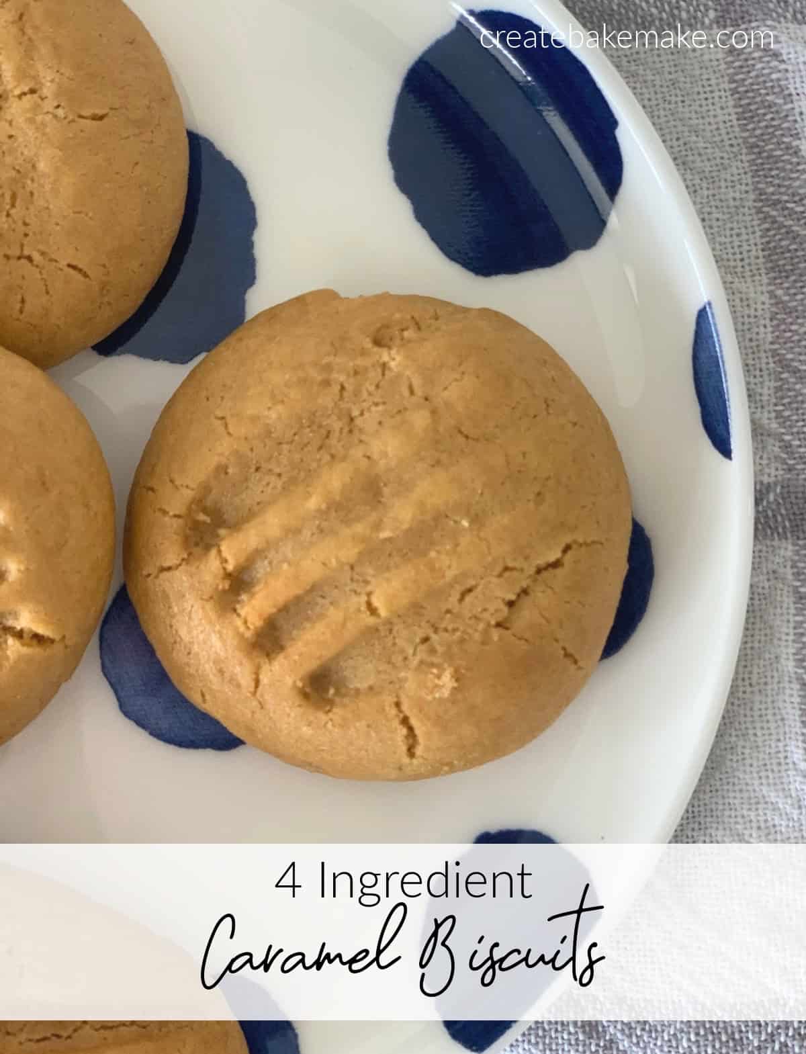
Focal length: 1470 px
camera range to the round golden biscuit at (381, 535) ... 0.175 metres
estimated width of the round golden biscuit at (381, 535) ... 0.060 metres
